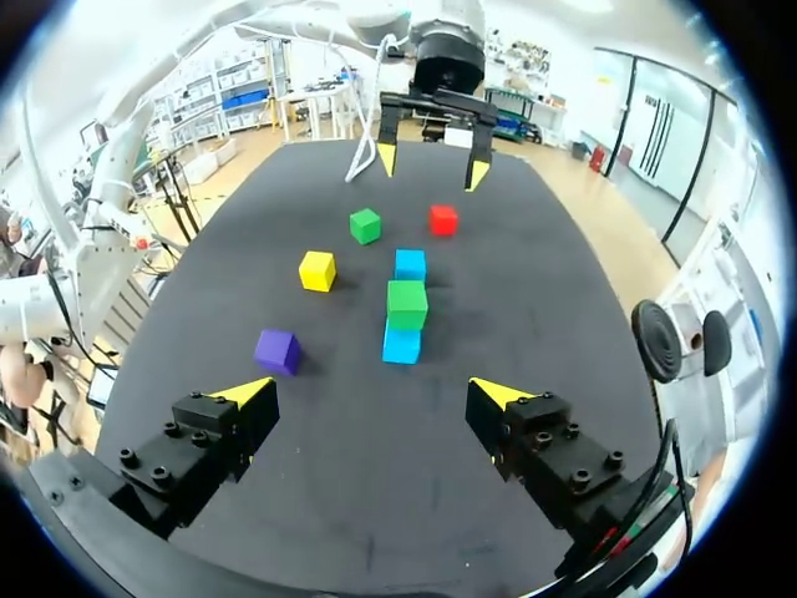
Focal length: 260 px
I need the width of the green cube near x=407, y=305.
Approx. 1.2 inches.
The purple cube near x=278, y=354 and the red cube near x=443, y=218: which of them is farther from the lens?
The red cube.
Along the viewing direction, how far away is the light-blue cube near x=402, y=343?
Approx. 8.4 inches.
